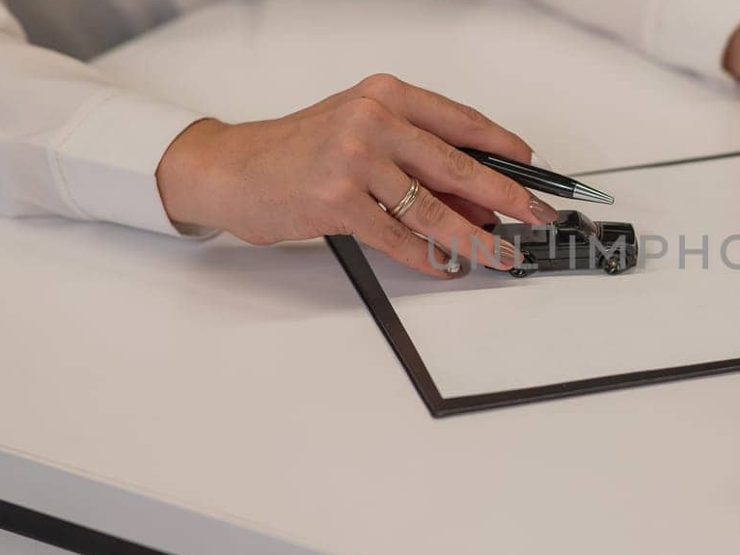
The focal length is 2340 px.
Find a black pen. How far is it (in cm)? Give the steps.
Location: (538, 179)
Opposite edges: (460, 149), (613, 203)
Apparent size = √((613 − 460)² + (203 − 149)²) = 162 px
True size ≈ 7.4 cm
Depth = focal length × true size / apparent size = 2340 × 7.4 / 162 = 106.9 cm
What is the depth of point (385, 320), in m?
1.024
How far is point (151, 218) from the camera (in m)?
1.079
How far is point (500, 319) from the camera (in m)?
1.027
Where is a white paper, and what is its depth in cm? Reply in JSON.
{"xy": [695, 284], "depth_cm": 104.9}
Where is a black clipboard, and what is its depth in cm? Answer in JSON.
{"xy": [659, 376], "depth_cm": 98.5}
